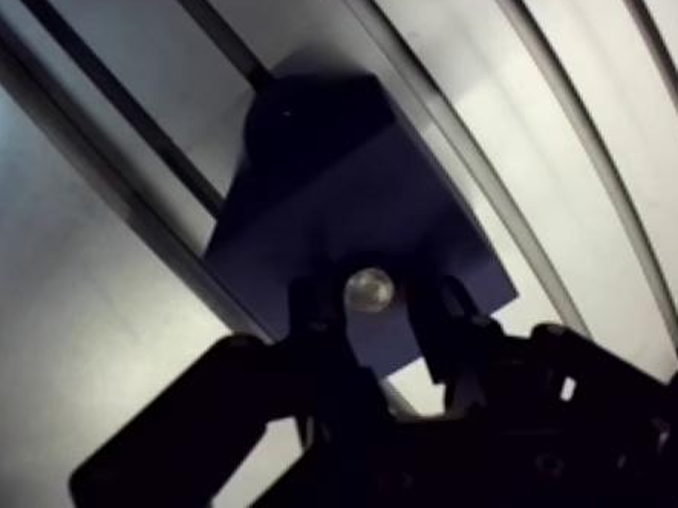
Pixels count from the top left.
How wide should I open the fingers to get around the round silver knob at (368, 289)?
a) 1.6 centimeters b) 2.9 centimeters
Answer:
a)
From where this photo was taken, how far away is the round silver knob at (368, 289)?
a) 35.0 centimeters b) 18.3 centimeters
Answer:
b)
